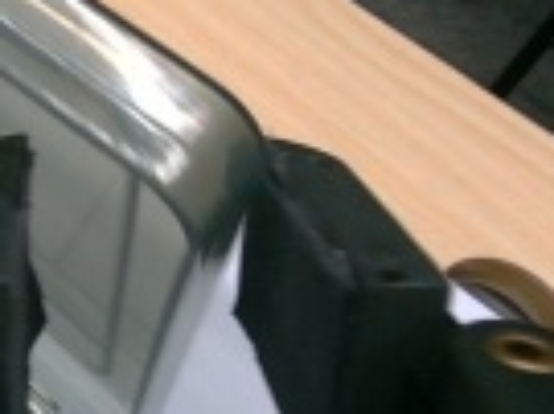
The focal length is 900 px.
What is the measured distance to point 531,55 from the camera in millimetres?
1083

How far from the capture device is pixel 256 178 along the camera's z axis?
9.1cm

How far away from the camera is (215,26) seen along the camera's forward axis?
348mm

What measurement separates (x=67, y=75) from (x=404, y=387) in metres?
0.041

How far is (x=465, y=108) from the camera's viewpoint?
359 millimetres

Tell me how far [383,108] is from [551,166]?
2.48 inches

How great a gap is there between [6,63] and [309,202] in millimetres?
33

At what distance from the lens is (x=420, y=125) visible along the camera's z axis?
0.349m

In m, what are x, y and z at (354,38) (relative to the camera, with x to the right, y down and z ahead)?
(0.029, -0.066, 0.363)

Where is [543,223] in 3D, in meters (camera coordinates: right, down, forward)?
(0.089, 0.005, 0.341)

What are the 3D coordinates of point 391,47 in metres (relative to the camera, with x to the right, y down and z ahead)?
(0.043, -0.063, 0.366)

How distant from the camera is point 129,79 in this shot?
0.085m

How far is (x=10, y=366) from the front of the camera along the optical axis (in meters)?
0.072

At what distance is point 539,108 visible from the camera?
50.71 inches

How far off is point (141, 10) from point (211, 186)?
0.271 meters

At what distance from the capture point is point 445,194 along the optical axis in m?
0.336

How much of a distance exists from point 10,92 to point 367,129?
26.0cm
